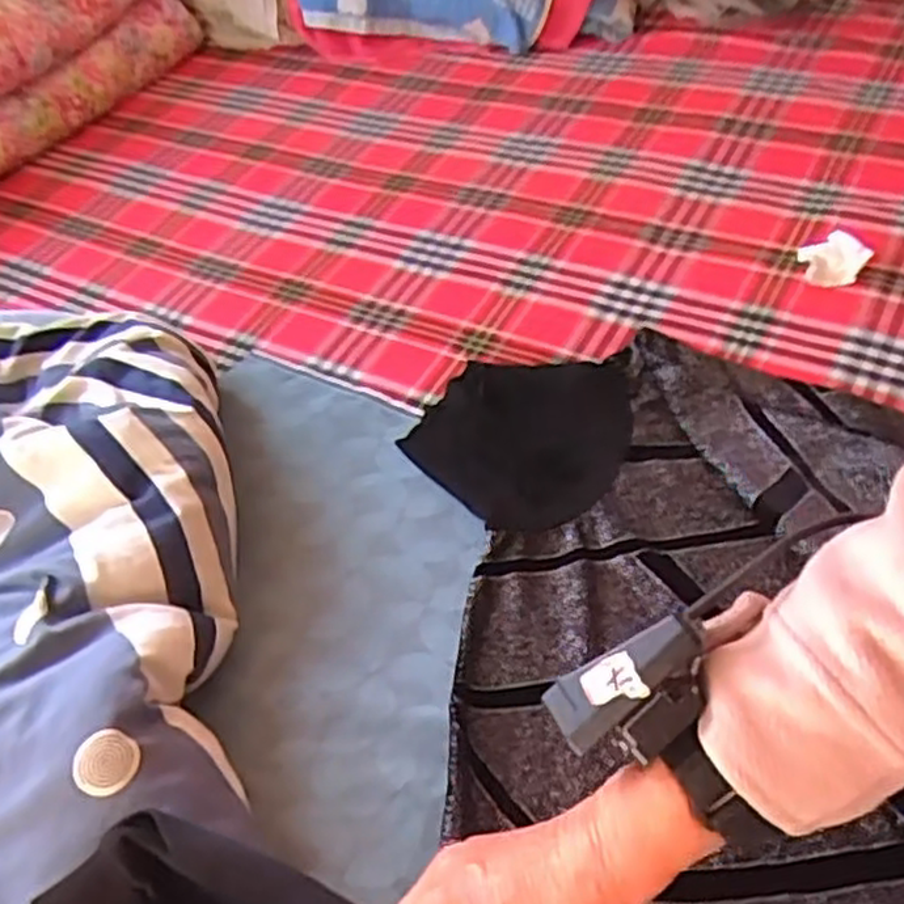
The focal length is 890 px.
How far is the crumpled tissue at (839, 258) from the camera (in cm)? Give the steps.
Edge pixels: (796, 255), (873, 255)
True size ≈ 7.2 cm
Apparent size = 873 - 796 = 77 px
Distance from the camera = focal length × true size / apparent size = 890 × 7.2 / 77 = 83.2 cm
